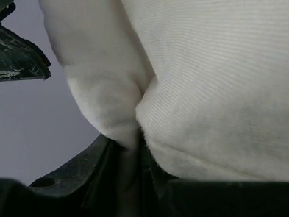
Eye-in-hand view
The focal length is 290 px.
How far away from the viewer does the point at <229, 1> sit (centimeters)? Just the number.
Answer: 6.8
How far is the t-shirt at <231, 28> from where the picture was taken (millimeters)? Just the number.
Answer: 68
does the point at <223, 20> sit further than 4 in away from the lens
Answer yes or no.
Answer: no
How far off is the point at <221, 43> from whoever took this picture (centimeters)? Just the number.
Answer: 7.1
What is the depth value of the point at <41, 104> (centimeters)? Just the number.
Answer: 59.2
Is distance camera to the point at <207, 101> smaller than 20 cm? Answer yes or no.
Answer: yes
